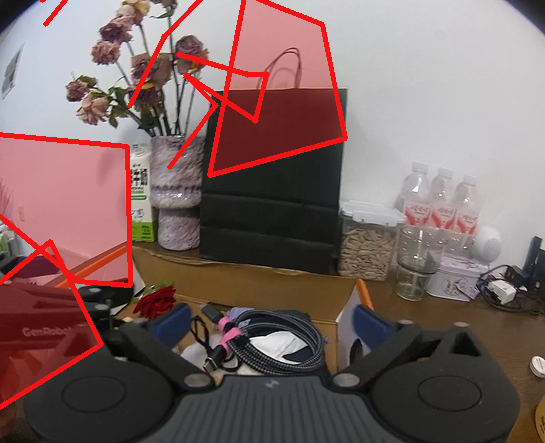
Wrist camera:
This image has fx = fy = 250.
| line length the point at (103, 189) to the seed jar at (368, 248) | 77.9 cm |
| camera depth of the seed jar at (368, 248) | 42.2 cm |
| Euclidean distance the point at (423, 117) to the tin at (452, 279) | 32.9 cm |
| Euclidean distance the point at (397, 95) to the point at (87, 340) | 57.9 cm |
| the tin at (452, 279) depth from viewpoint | 37.0 cm |
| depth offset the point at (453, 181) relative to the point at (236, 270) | 10.5 cm |
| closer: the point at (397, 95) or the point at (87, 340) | The point at (87, 340) |
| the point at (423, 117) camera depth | 40.8 cm |
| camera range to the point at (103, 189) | 66.9 cm |
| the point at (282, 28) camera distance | 40.7 cm |
